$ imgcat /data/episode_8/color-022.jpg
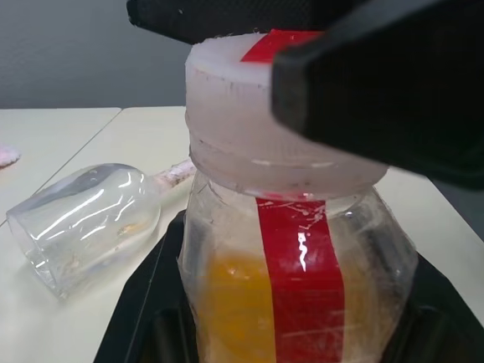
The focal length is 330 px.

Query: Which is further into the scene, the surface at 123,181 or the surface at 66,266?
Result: the surface at 123,181
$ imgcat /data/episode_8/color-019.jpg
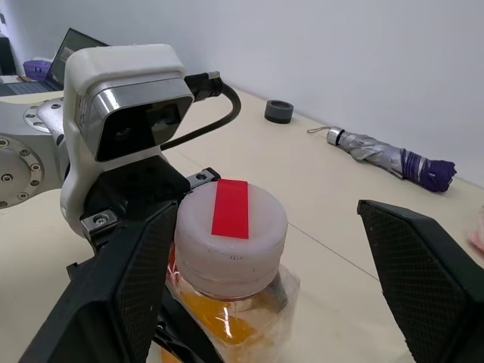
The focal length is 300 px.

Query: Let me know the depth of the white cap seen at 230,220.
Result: 10.6 cm
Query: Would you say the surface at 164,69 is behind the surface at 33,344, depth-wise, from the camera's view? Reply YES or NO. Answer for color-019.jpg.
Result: YES
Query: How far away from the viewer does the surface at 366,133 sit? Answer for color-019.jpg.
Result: 63.9 cm
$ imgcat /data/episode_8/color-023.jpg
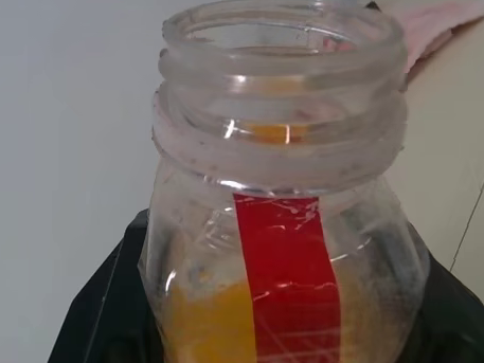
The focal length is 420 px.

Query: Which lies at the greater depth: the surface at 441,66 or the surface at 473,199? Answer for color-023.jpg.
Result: the surface at 441,66
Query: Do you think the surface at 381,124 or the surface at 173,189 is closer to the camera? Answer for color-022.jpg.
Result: the surface at 381,124
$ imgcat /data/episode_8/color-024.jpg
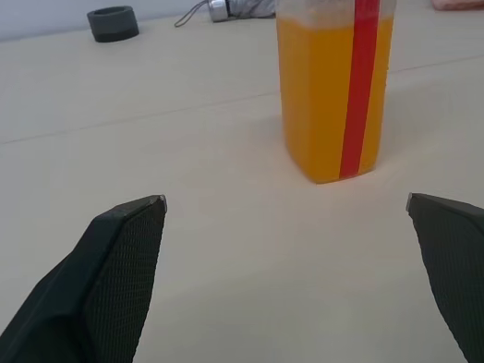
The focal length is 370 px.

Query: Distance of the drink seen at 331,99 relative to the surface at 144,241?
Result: 11.9 cm
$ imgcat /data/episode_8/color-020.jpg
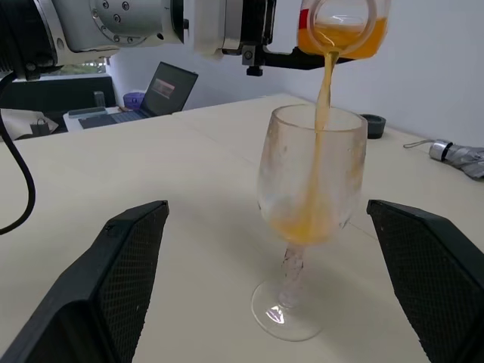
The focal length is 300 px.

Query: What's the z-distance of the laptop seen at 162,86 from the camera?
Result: 97.0 cm
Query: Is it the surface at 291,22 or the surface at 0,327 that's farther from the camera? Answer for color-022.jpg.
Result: the surface at 0,327
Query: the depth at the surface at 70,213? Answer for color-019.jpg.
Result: 17.2 cm
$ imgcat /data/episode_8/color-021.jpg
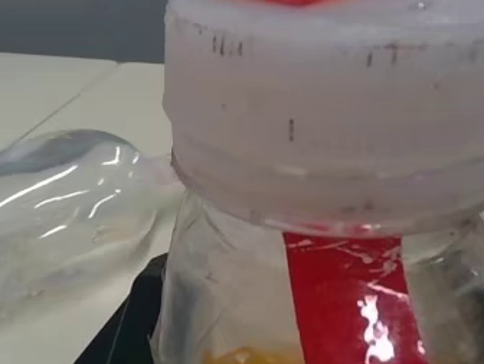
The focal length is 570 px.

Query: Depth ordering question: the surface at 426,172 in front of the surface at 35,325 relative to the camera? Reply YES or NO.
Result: YES
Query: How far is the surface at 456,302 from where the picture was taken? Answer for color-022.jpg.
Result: 6.1 cm
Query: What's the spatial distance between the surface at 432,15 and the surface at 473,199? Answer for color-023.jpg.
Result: 30.5 cm
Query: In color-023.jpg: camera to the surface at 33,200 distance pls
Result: 47.6 cm
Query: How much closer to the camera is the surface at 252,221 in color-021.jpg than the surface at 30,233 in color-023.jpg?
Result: 41.0 cm
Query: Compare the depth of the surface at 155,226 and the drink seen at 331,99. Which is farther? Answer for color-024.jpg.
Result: the drink seen at 331,99
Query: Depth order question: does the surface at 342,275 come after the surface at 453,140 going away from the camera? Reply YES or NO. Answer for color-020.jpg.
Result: NO
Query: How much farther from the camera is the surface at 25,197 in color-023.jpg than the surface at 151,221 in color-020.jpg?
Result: 38.5 cm
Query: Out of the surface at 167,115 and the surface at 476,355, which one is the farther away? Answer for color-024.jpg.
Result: the surface at 167,115
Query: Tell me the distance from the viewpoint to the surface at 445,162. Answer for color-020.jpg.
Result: 51.3 cm
